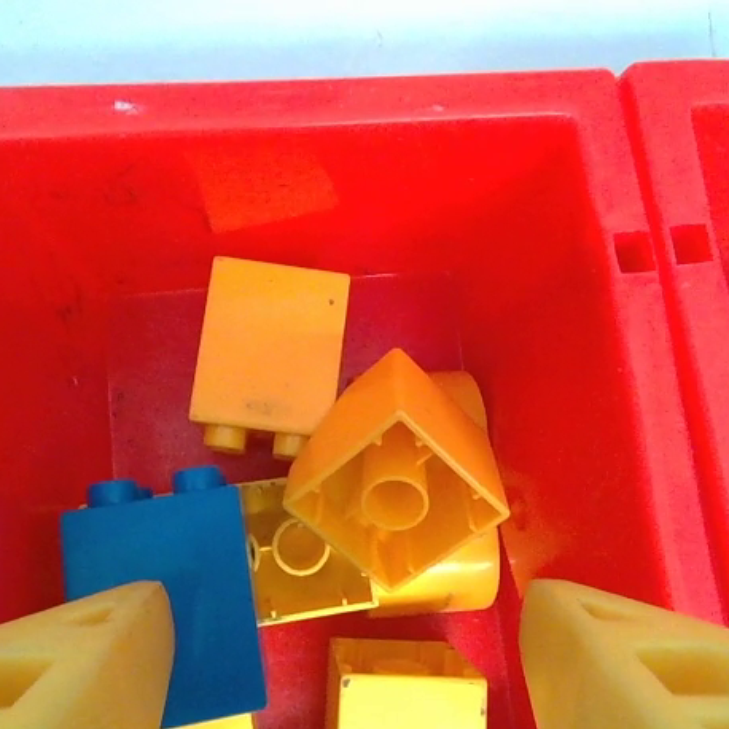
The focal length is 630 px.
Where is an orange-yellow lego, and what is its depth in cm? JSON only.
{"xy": [395, 478], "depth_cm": 12.1}
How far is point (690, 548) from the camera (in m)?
0.10
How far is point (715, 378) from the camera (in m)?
0.10
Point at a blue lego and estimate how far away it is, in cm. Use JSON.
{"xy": [180, 540], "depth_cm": 10.9}
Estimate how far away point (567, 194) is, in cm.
11.4
